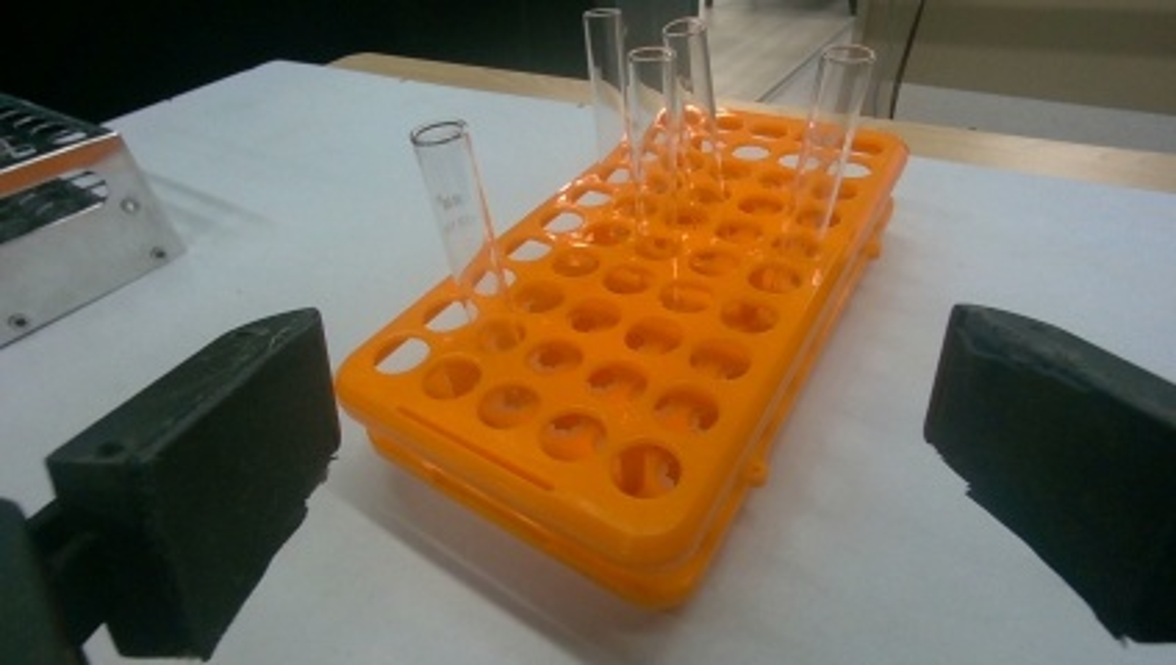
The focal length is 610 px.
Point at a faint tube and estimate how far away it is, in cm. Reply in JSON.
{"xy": [847, 59], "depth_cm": 17.4}
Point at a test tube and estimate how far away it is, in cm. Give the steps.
Pixel: (650, 92)
Edges: (653, 48), (653, 256)
Apparent size = 256 − 48 = 208 px
Real size ≈ 7.2 cm
Distance from the camera = focal length × real size ÷ apparent size = 610 × 7.2 ÷ 208 = 21.1 cm
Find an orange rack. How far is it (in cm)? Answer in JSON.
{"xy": [594, 430], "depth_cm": 16.7}
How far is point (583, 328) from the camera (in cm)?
20.6
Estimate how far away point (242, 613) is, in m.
0.183
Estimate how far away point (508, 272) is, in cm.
22.5
